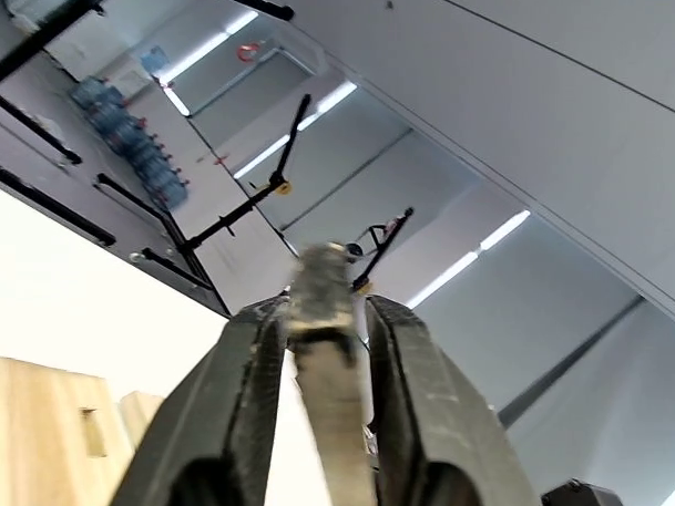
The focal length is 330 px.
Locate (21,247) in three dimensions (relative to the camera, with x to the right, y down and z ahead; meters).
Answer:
(-0.302, -0.005, 0.319)

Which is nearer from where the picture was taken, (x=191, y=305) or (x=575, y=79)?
(x=191, y=305)

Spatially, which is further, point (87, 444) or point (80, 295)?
point (80, 295)

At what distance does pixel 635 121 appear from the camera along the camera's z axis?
1.52 metres

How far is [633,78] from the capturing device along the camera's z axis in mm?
1428

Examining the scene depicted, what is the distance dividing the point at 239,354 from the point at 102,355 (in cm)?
32.9

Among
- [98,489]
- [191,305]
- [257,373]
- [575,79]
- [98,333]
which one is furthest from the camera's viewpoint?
[575,79]

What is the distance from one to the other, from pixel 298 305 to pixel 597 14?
1943mm

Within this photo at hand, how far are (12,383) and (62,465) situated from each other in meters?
0.06

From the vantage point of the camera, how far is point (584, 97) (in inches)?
64.87

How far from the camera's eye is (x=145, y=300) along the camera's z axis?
0.46 metres

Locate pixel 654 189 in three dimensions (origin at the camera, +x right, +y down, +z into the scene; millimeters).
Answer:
(1491, -295, 1615)

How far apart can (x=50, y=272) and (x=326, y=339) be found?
37.8cm

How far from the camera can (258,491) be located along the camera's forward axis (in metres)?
0.06

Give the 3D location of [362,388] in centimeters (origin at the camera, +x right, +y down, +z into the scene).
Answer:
(0.6, 3.3, 8.0)

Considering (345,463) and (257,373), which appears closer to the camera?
(257,373)

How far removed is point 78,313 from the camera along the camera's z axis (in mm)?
324

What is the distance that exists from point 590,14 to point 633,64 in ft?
0.87

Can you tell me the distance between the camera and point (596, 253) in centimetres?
211.3

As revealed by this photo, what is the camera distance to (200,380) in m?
0.06

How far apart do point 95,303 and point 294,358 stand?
14.85 inches

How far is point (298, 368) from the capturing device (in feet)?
0.26

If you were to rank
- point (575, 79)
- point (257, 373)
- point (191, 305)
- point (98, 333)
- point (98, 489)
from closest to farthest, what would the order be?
point (257, 373), point (98, 489), point (98, 333), point (191, 305), point (575, 79)
